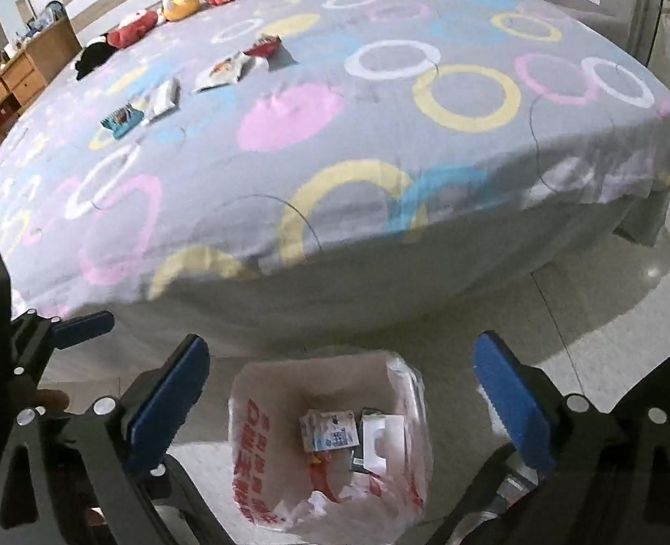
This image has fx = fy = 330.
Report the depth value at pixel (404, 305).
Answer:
approx. 39 centimetres
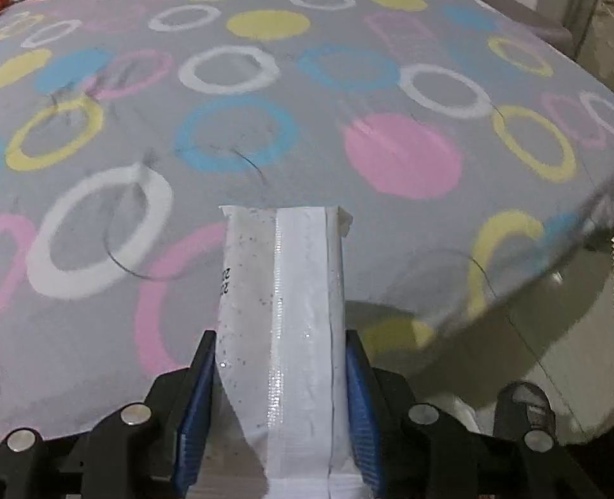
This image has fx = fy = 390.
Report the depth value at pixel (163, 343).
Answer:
approx. 19 centimetres
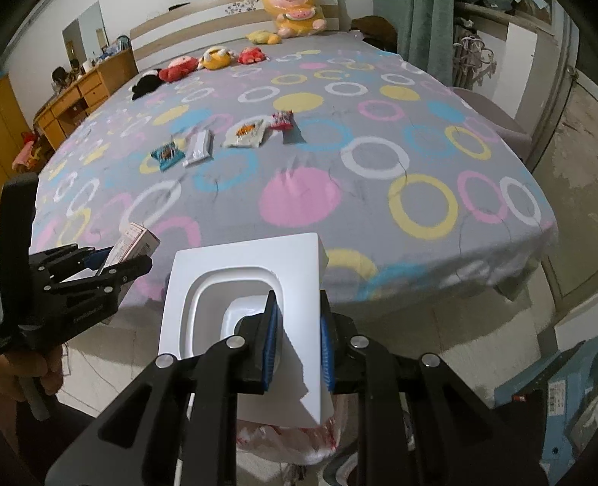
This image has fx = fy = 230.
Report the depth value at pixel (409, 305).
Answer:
approx. 26 centimetres
